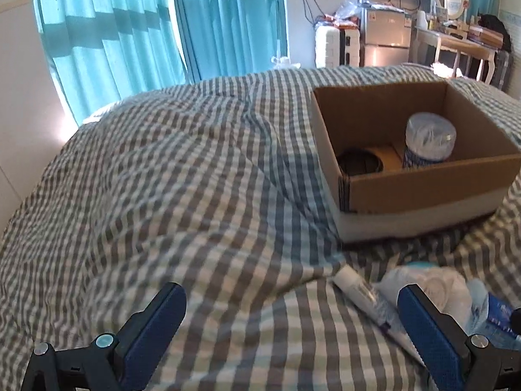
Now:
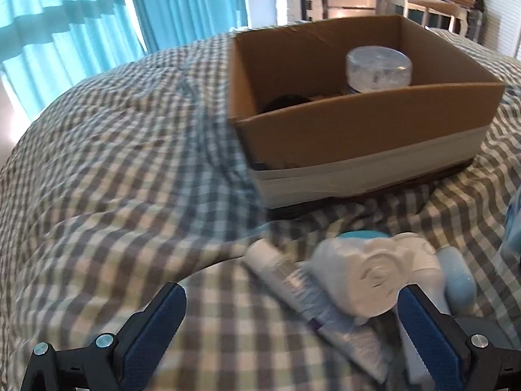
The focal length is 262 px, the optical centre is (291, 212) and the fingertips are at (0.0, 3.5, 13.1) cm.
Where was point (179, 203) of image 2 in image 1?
[268, 230]
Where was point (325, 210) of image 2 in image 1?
[384, 246]
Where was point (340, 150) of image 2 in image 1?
[407, 204]
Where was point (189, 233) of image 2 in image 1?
[283, 256]
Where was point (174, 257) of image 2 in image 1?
[281, 274]
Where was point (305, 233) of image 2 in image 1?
[370, 262]
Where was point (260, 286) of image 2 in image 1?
[344, 299]
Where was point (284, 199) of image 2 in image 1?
[359, 236]
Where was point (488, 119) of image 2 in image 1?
[510, 182]
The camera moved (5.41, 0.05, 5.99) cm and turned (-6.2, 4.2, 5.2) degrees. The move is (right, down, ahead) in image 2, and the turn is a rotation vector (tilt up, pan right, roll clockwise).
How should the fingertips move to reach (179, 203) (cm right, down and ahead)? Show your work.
In image 1: (268, 230)
Lens distortion: too large to triangulate
Depth by eye ≈ 21.3 cm
Right of the camera ≈ -9.7 cm
Down from the camera ≈ -0.8 cm
From the fingertips = (right, down, depth) − fingertips = (-9.7, -0.8, 21.3) − (0.0, 3.5, 13.1) = (-9.7, -4.3, 8.2) cm
Between the fingers? no
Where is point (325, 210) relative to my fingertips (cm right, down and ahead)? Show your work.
In image 1: (384, 246)
Lens distortion: too large to triangulate
Depth by eye ≈ 21.8 cm
Right of the camera = (x − centre x) × depth / focal length = (325 − 291) × 21.8 / 262 = 2.8 cm
Down from the camera = (y − centre y) × depth / focal length = (210 − 212) × 21.8 / 262 = -0.2 cm
From the fingertips = (right, down, depth) − fingertips = (2.8, -0.2, 21.8) − (0.0, 3.5, 13.1) = (2.8, -3.7, 8.7) cm
Between the fingers? no
